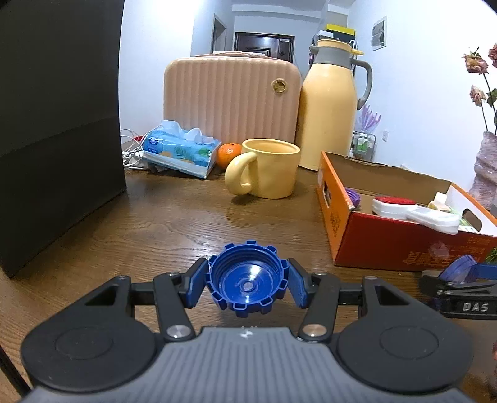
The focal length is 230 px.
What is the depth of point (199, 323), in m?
0.169
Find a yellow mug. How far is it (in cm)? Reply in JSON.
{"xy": [264, 170], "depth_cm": 34.6}
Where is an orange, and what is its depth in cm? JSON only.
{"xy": [230, 150], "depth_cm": 43.9}
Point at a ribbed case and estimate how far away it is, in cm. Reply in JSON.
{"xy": [228, 97], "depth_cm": 45.1}
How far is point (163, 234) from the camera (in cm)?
26.8
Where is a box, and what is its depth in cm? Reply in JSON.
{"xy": [365, 240], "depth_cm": 21.4}
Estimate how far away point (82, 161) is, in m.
0.252
